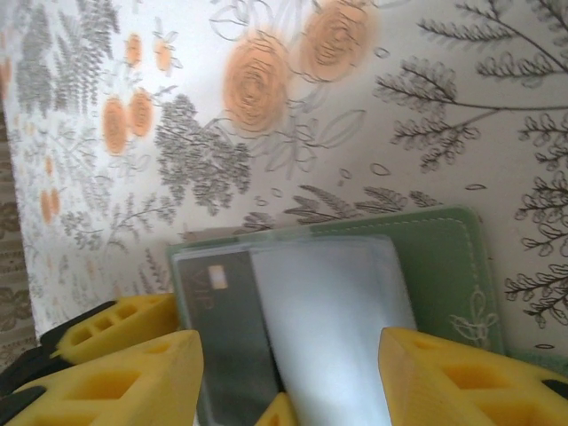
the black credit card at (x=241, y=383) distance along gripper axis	42 mm
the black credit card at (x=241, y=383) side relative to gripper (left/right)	left
